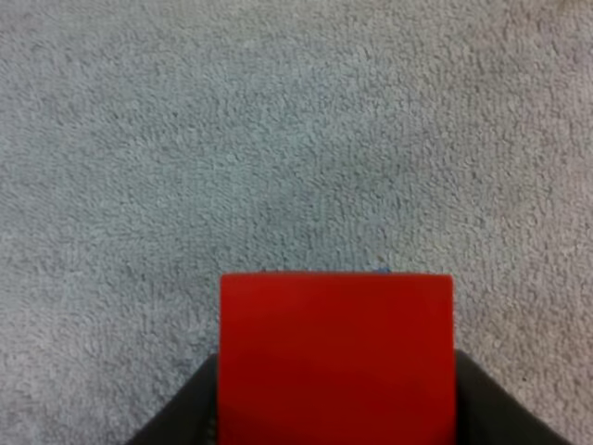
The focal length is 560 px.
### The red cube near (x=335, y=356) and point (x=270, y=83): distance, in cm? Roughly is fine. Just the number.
12

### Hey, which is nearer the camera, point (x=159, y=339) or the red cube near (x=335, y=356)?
red cube near (x=335, y=356)

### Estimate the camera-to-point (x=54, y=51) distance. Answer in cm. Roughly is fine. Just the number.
19

